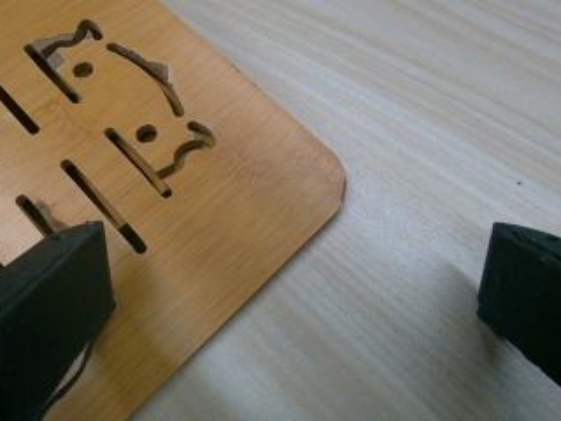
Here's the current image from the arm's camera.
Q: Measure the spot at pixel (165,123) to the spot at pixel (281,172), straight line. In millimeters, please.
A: 37 mm
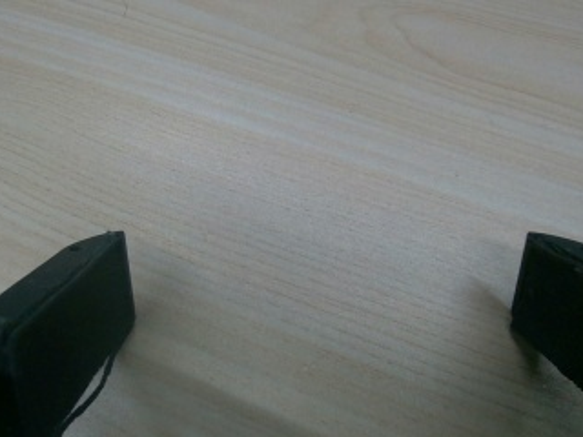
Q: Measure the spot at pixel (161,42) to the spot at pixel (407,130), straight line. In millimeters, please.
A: 92 mm
